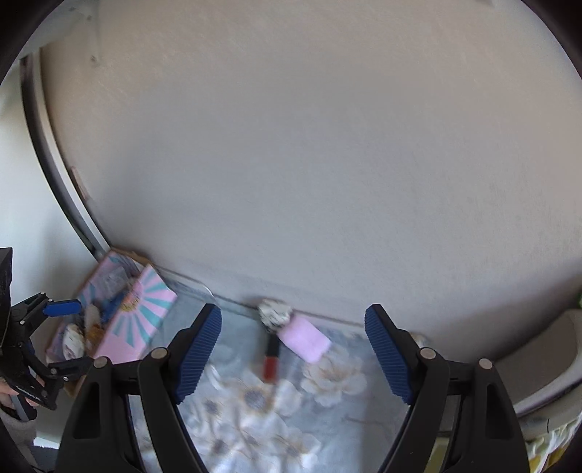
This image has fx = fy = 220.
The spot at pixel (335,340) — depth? 340mm
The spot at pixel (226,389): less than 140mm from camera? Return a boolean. false
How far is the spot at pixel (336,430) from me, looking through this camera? 248mm
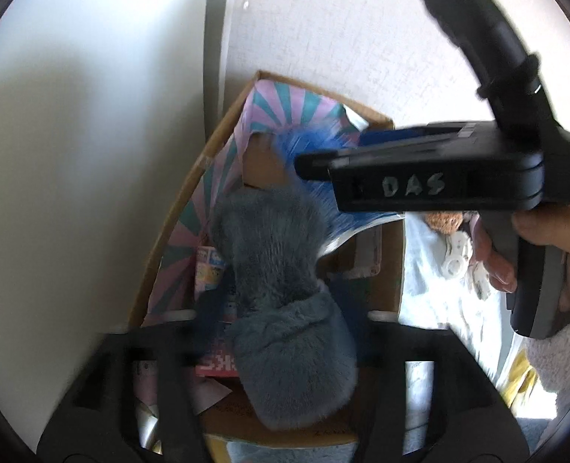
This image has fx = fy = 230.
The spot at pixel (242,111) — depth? 220mm
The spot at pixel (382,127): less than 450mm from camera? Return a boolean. true
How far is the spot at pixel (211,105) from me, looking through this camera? 274mm
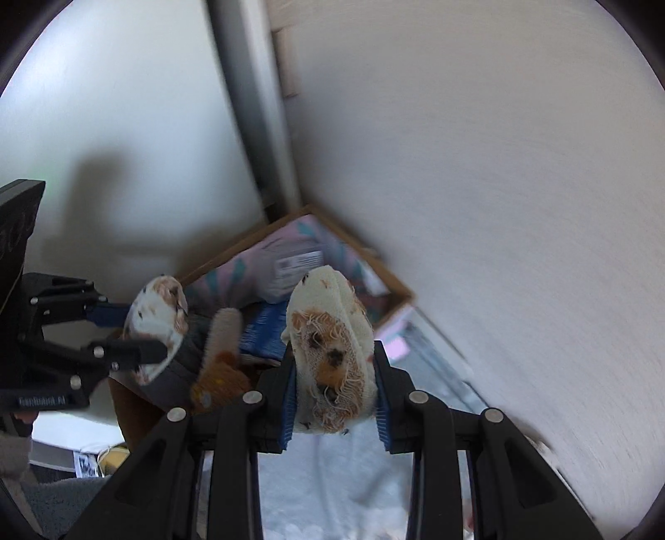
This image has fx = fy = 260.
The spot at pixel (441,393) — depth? 253mm
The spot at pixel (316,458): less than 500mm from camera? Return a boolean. true
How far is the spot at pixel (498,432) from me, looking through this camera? 52mm
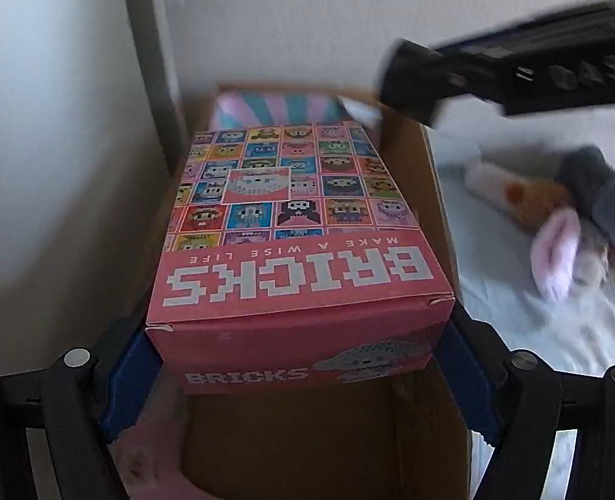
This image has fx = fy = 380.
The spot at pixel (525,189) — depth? 350mm
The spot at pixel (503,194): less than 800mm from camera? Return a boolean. true
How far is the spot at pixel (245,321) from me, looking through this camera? 86mm
